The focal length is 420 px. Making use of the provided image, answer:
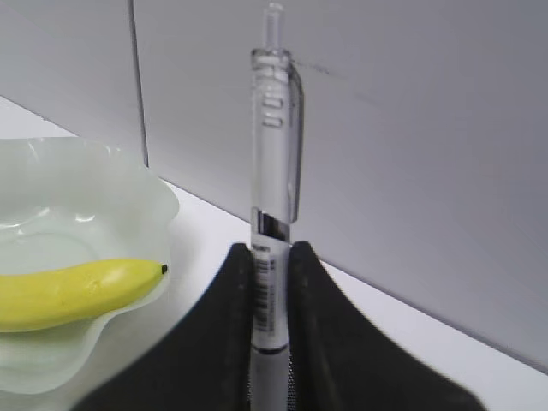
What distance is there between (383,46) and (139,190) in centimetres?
20.9

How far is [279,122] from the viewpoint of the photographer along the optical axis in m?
0.112

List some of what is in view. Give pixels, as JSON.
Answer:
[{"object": "clear pen", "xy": [274, 154]}]

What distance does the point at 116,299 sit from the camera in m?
0.250

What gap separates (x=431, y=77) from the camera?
0.234m

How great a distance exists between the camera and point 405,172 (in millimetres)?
273

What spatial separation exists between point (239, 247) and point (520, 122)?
0.184 meters

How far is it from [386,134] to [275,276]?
6.86 inches

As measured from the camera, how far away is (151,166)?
405mm

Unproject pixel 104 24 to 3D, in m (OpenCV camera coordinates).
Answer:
(-0.134, -0.130, 0.331)

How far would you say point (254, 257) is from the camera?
0.116 metres

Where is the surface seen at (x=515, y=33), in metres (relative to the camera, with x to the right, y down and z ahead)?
(0.116, -0.075, 0.204)

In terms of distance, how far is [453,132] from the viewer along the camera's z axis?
0.244m

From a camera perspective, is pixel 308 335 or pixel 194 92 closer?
pixel 308 335

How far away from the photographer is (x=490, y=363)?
0.998ft

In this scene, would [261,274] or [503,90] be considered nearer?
[261,274]

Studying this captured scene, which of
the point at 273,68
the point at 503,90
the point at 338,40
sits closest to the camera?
the point at 273,68

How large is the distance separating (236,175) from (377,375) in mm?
296
